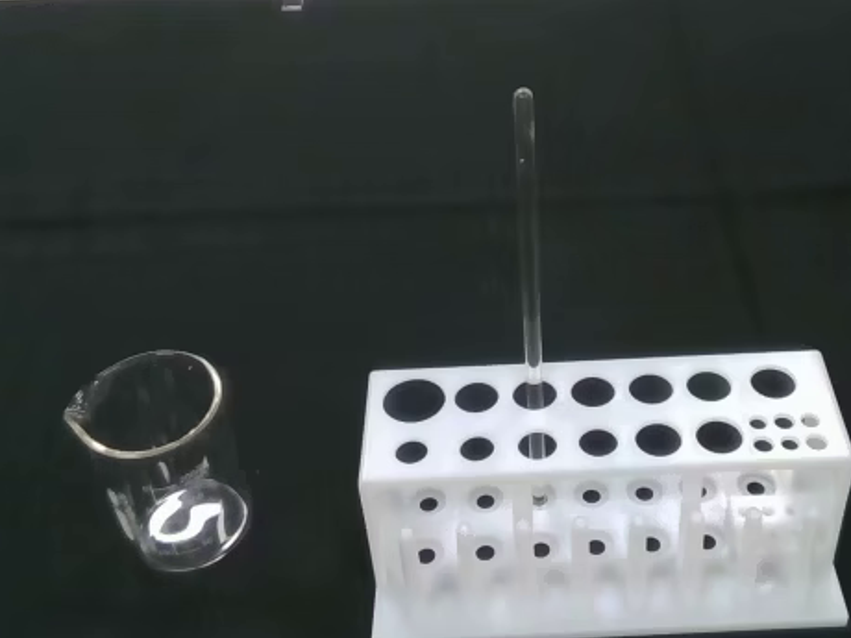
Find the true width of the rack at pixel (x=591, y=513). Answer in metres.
0.132 metres
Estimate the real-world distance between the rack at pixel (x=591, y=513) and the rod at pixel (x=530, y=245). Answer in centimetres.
14.6 centimetres
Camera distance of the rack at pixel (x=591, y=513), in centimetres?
56.1 centimetres
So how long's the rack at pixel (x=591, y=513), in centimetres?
22.6 centimetres
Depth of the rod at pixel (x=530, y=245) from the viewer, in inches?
20.0 inches
